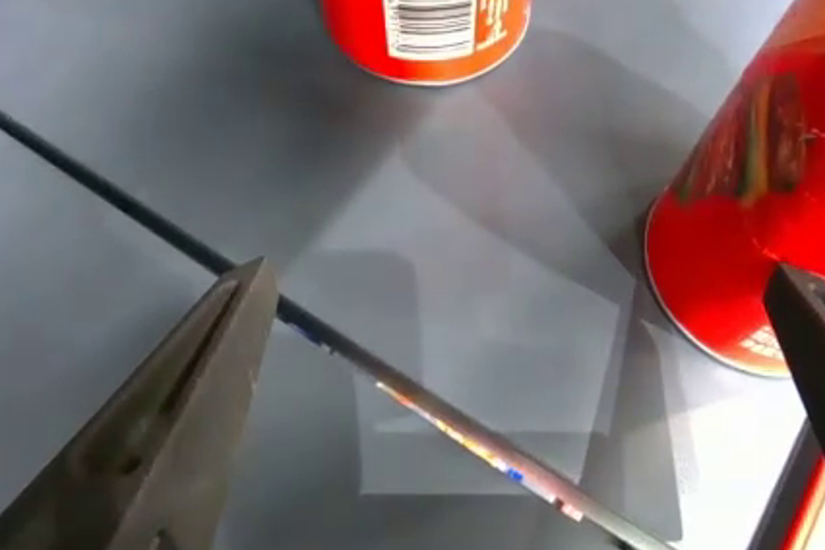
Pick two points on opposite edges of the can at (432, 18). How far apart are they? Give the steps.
Physical size ≈ 6.0 cm
Edge pixels: (326, 18), (527, 18)
Apparent size = 527 - 326 = 201 px
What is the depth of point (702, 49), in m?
0.209
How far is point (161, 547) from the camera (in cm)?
8.0
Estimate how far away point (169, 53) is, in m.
0.201
